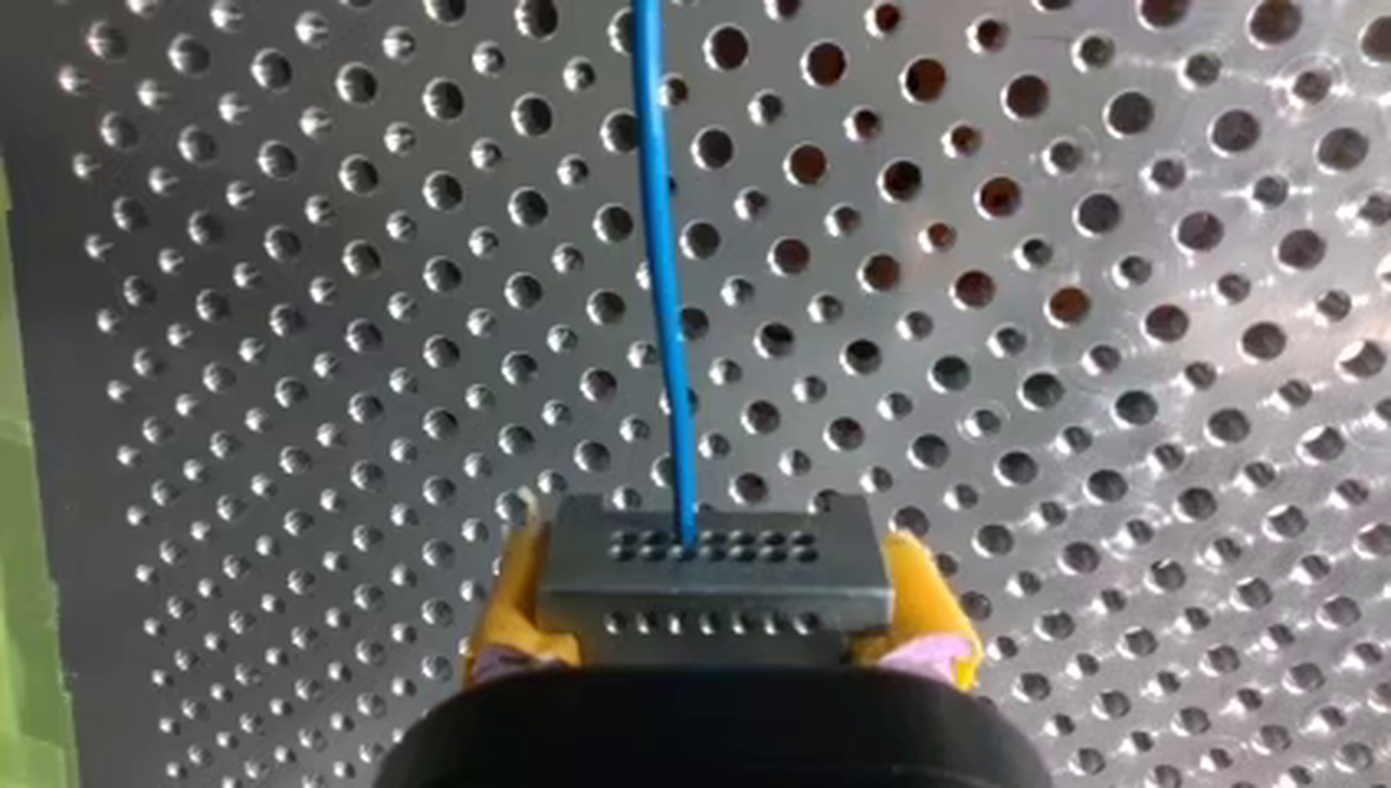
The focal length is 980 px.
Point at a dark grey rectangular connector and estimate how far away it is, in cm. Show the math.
Pixel: (759, 599)
Edge pixels: (542, 579), (887, 579)
Span in pixels = 887 - 542 = 345 px
Real span ≈ 4.0 cm
Distance from the camera = focal length · real span / span in pixels = 980 · 4.0 / 345 = 11.4 cm
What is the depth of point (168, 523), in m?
0.283
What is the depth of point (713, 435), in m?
0.243
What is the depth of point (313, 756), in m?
0.315
